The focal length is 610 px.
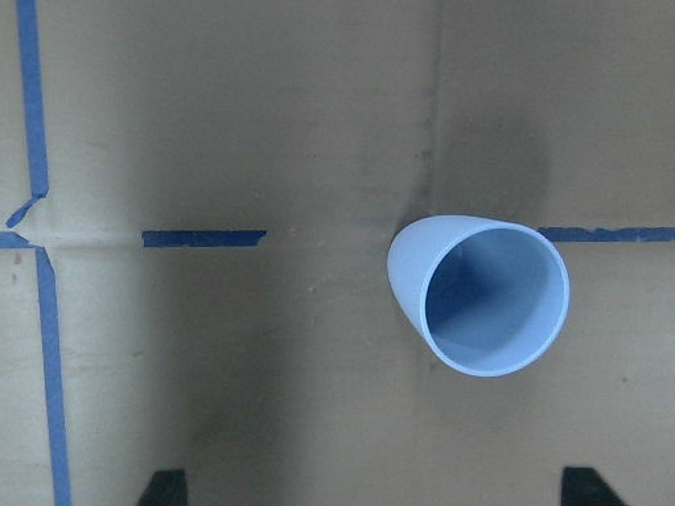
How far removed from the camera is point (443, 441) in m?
0.43

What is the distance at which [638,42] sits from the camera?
0.40 m

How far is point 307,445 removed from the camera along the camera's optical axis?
1.364 ft

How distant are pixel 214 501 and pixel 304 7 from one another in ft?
1.06

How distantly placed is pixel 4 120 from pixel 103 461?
8.59 inches

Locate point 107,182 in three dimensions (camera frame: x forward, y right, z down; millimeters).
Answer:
(358, -135, -41)

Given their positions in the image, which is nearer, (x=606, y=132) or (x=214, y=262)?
(x=214, y=262)

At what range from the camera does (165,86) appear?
352 mm

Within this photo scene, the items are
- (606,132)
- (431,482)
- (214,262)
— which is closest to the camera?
(214,262)

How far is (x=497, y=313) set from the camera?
0.36 metres

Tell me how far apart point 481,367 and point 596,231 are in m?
0.17

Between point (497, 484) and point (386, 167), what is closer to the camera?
point (386, 167)

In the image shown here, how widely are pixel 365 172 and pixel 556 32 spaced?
151 mm

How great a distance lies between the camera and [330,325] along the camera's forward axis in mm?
402

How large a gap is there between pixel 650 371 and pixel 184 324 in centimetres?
33.9

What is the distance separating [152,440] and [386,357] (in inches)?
6.39

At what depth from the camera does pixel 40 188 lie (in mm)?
351

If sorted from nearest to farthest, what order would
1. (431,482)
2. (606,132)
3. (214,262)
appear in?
(214,262) < (606,132) < (431,482)

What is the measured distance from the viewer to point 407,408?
0.42m

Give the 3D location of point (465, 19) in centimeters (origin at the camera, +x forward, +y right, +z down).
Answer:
(37.6, 7.9, -14.4)

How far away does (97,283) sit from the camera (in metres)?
0.37

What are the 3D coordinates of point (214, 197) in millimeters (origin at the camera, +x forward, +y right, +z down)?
(370, -75, -34)

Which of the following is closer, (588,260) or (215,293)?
(215,293)
